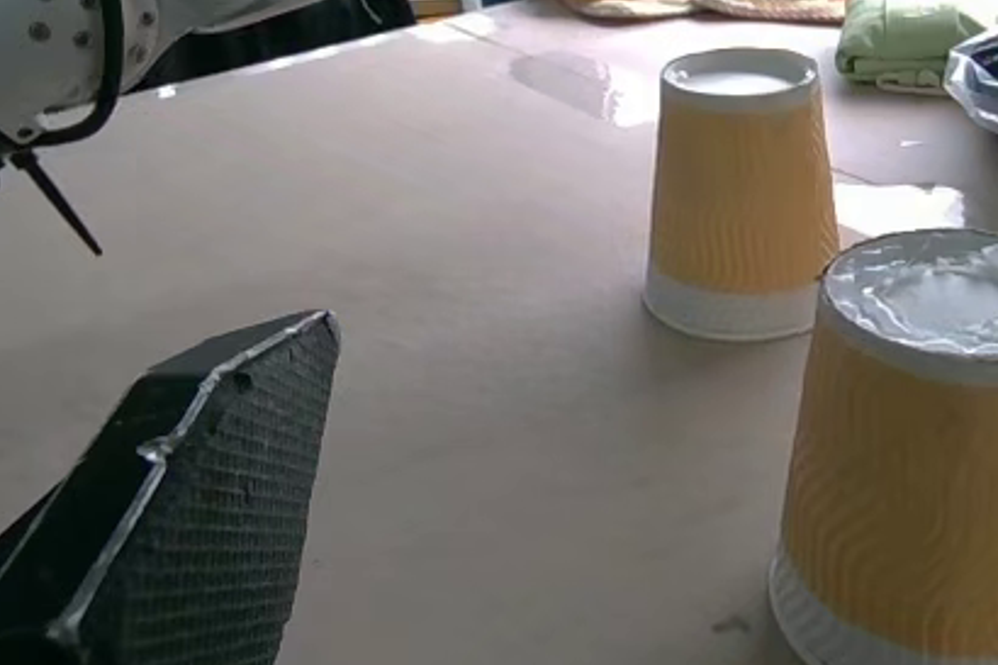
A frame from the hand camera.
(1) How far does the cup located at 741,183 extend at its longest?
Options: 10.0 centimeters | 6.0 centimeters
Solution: 10.0 centimeters
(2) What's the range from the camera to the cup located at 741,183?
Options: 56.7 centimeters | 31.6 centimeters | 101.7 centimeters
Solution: 31.6 centimeters
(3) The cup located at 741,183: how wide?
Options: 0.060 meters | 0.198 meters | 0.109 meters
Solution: 0.060 meters
